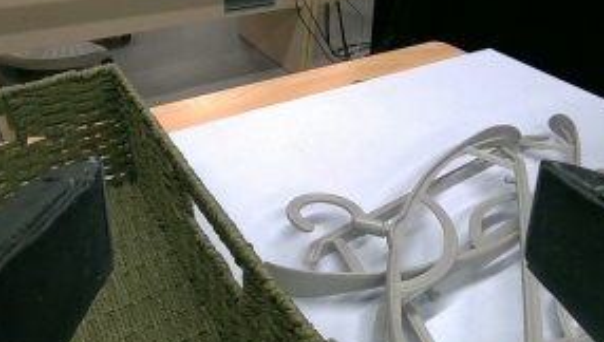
distance the spot at (41, 210) and the spot at (243, 102)
I need it in cm. Format: JSON

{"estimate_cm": 52.3}

distance the spot at (402, 144) and the spot at (360, 30)
I need it in cm. Format: JSON

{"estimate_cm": 164.5}

distance the spot at (129, 41) and the spot at (313, 153)
I need it in cm. Format: JSON

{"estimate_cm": 186.7}

